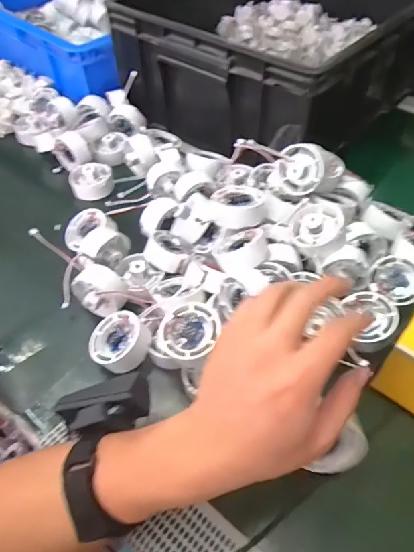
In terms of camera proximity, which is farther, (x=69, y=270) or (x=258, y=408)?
(x=69, y=270)

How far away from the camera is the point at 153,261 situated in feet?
1.527

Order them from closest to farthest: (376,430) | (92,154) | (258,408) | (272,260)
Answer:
(258,408)
(376,430)
(272,260)
(92,154)

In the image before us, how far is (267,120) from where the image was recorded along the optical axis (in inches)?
21.19

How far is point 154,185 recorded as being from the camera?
540 mm

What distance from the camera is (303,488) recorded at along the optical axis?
334 millimetres

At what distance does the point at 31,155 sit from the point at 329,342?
588mm

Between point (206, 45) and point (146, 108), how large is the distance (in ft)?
0.556

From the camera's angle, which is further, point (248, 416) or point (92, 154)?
point (92, 154)

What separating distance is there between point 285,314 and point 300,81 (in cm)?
30.8

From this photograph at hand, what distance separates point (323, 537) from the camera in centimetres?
31.4

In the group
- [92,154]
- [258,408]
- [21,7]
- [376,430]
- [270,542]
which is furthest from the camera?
[21,7]

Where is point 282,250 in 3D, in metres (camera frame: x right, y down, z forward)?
(0.079, -0.026, 0.434)

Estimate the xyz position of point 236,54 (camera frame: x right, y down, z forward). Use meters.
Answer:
(0.035, -0.261, 0.488)

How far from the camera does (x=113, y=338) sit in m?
0.392

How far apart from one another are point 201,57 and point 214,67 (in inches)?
0.94

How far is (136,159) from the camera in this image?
0.573 m

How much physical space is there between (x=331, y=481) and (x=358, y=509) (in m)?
0.026

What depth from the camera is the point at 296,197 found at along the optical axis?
0.467m

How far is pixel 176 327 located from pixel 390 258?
23.9cm

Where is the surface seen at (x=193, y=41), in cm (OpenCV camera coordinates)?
(-1.7, -29.0, 51.1)

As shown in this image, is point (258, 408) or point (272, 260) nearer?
point (258, 408)

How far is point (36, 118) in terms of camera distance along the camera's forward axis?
2.162 ft
